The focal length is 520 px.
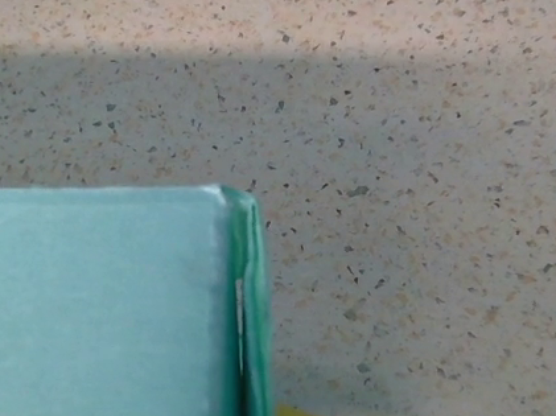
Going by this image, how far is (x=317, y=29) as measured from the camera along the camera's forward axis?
0.711ft

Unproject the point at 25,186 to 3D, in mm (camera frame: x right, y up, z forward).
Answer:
(-105, 9, 207)

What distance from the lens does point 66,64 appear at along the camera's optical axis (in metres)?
0.227

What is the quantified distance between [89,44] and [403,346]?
0.601 ft

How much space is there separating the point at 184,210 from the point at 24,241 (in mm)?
19

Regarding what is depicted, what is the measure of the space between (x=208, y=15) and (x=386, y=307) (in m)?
0.144

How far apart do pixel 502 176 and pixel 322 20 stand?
94mm

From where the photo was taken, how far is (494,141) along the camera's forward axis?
189 mm

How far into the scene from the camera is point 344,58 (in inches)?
8.27

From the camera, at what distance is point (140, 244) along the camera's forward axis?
61mm

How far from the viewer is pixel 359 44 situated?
21.1cm

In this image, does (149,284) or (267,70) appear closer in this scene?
(149,284)

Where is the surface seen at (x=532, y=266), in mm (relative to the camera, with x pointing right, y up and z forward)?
(82, -19, 172)

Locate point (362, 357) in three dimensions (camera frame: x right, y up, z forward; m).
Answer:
(0.027, -0.048, 0.167)

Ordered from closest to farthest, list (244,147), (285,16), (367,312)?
(367,312)
(244,147)
(285,16)

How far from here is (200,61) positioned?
0.218 metres

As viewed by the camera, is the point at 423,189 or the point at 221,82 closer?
the point at 423,189

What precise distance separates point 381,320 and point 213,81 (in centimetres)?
11.6

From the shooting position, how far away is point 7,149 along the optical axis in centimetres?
21.5

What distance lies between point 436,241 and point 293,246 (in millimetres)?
48

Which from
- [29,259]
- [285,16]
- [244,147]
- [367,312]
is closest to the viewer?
[29,259]

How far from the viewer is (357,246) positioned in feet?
0.595

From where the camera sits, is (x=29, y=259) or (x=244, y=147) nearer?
(x=29, y=259)
